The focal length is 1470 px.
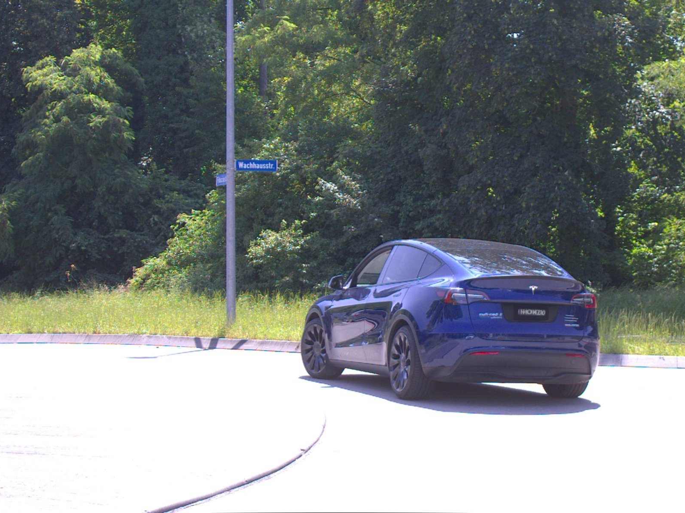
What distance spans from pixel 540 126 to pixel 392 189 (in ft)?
15.1

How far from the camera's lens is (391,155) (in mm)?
38096

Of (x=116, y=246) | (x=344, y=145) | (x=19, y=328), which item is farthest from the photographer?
(x=116, y=246)

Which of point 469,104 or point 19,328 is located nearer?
point 19,328

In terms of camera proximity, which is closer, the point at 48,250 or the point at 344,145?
the point at 344,145

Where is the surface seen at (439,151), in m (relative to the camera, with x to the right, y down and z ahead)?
(2.37, -2.55, 35.66)

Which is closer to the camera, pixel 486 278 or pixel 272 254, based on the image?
pixel 486 278

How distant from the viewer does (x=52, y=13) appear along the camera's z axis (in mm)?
53259

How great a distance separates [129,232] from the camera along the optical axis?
47143 millimetres

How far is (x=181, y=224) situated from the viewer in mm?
48746

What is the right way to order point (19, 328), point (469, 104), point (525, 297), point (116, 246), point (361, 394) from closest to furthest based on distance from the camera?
1. point (525, 297)
2. point (361, 394)
3. point (19, 328)
4. point (469, 104)
5. point (116, 246)

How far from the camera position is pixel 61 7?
175ft

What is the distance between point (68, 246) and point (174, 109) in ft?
31.9

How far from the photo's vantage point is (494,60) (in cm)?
3323

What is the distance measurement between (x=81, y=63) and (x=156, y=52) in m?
6.27

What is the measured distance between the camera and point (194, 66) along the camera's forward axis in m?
55.8

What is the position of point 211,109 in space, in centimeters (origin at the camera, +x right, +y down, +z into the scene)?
(-470, -524, 5248)

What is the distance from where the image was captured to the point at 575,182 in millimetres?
32982

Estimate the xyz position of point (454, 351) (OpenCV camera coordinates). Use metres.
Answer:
(1.03, 0.86, 13.48)

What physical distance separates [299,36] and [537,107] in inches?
431

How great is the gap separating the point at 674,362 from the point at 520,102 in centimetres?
1337

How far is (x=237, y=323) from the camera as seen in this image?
83.1ft

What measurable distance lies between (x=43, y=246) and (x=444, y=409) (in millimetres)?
37232
